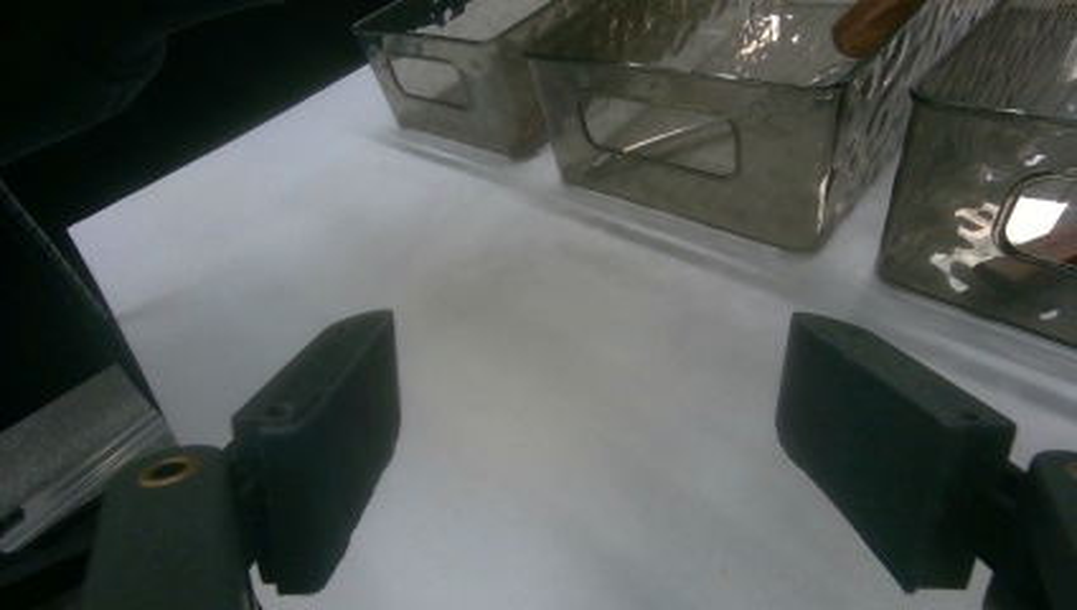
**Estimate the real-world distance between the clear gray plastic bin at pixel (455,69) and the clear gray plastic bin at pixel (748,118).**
7.6 inches

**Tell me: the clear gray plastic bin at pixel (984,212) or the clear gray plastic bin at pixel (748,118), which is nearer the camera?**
The clear gray plastic bin at pixel (984,212)

